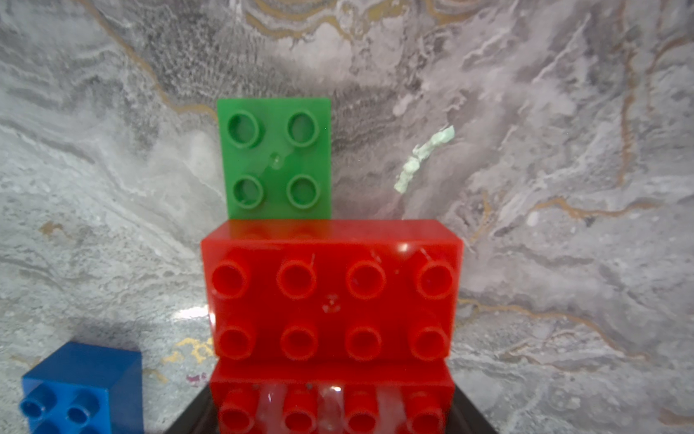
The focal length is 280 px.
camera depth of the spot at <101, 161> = 9.5 centimetres
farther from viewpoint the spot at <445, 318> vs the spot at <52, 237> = the spot at <52, 237>
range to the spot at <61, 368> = 9.9 centimetres
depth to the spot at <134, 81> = 9.0 centimetres
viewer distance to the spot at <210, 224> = 10.3 centimetres
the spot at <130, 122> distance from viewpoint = 9.3 centimetres
